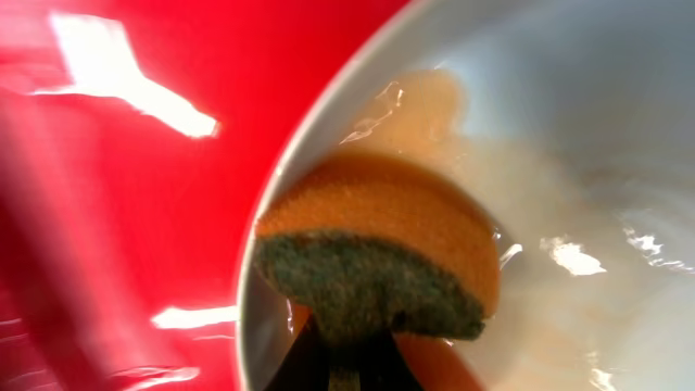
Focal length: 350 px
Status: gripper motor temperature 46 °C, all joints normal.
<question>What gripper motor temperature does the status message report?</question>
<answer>The gripper motor temperature is reported as 46 °C.</answer>
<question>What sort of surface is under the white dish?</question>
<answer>A shiny red surface.</answer>
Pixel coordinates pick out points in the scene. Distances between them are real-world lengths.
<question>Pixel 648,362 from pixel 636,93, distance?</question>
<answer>roughly 7.8 cm</answer>
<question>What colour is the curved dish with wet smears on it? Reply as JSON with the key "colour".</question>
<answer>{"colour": "white"}</answer>
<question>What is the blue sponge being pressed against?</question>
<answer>The sponge isn't blue; it's orange and dark green.</answer>
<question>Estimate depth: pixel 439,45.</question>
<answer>roughly 7.5 cm</answer>
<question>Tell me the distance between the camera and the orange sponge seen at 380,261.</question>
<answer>roughly 7.8 cm</answer>
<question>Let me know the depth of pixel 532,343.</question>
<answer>roughly 10.1 cm</answer>
